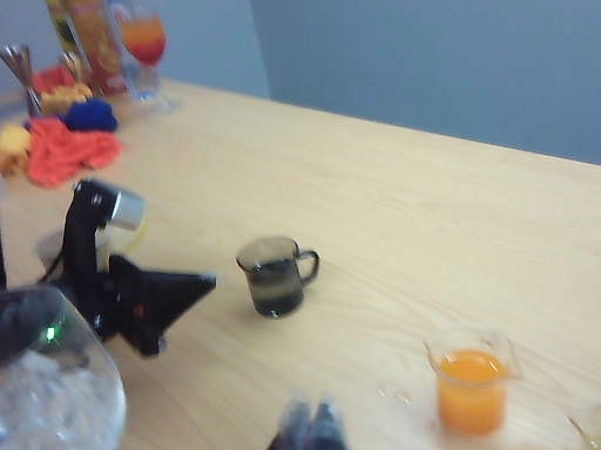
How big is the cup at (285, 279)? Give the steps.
Physical size ≈ 7.6 cm
Edge pixels: (268, 236), (296, 307)
Apparent size = √((296 - 268)² + (307 - 236)²) = 76 px
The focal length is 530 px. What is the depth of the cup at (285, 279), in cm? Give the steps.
Depth = focal length · physical size / apparent size = 530 · 7.6 / 76 = 53.0 cm
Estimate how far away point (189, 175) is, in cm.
80.5
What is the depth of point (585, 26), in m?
1.411
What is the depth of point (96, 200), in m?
0.390
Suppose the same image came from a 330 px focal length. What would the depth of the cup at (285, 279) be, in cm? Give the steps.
Depth = focal length · physical size / apparent size = 330 · 7.6 / 76 = 33.0 cm
